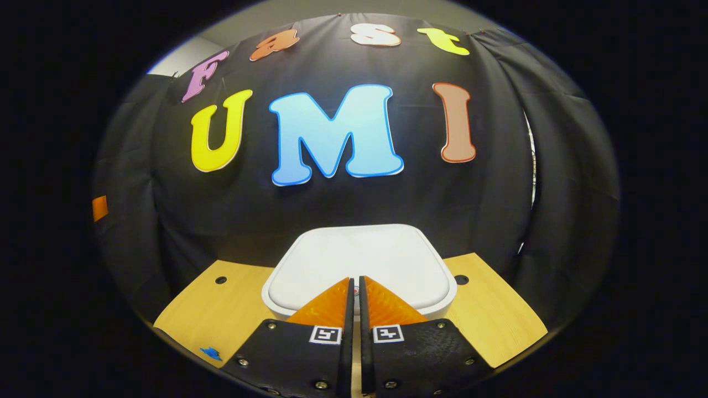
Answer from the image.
camera-nearest of the spot at pixel (326, 319) and the spot at pixel (383, 262)	spot at pixel (326, 319)
the spot at pixel (360, 239) distance to camera (cm)	28
sensor-to-spot at pixel (302, 261) distance (cm)	22
the spot at pixel (327, 226) depth (from camera) (cm)	50
the spot at pixel (325, 95) distance from viewpoint (cm)	39
